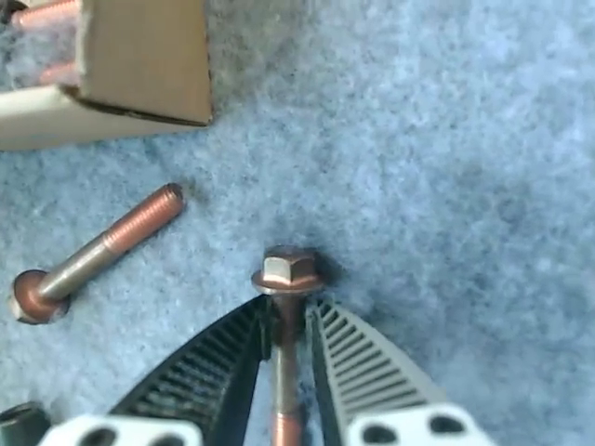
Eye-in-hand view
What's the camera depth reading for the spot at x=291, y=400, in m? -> 0.119
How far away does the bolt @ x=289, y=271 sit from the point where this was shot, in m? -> 0.109
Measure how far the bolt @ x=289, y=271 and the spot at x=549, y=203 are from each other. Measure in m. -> 0.064
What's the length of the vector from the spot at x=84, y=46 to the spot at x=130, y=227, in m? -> 0.064
